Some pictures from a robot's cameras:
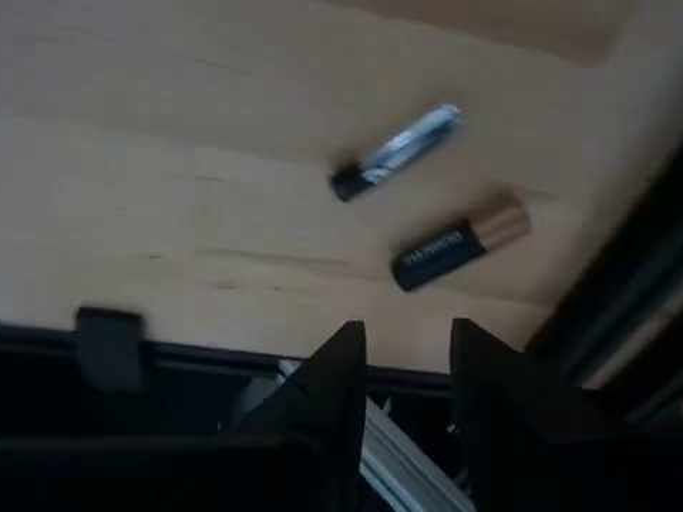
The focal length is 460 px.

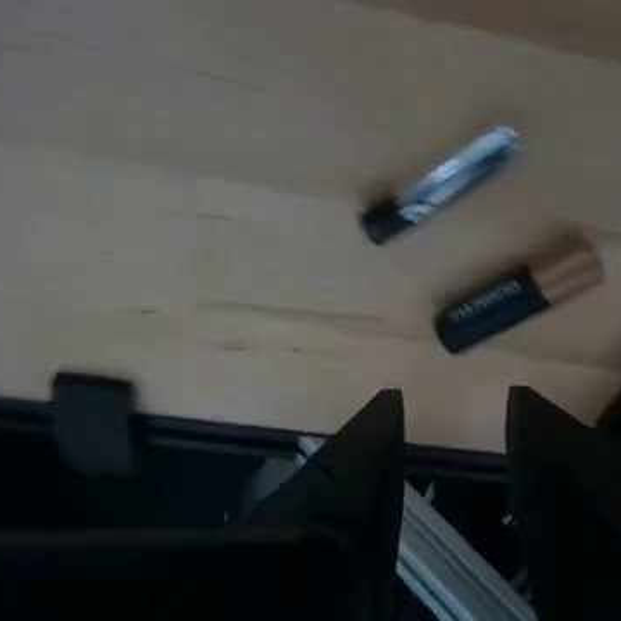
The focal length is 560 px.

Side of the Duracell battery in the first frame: right.
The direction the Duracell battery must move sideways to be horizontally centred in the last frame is left.
